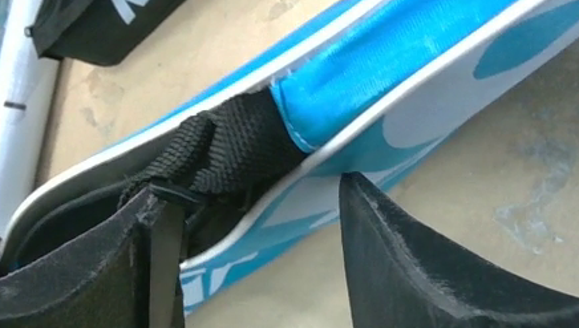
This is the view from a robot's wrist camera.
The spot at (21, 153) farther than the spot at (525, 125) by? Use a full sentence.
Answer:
The front-to-back separation from the spot at (525, 125) back to the spot at (21, 153) is 32.4 cm.
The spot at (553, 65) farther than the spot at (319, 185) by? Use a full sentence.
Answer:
The front-to-back separation from the spot at (319, 185) back to the spot at (553, 65) is 16.2 cm.
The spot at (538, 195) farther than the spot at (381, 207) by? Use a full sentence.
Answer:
The front-to-back separation from the spot at (381, 207) back to the spot at (538, 195) is 19.7 cm.
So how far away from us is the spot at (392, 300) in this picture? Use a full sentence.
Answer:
Looking through the camera, the spot at (392, 300) is about 8.5 cm away.
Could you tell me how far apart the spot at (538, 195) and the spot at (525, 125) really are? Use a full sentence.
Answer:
Measured in 3D, the distance from the spot at (538, 195) to the spot at (525, 125) is 3.9 cm.
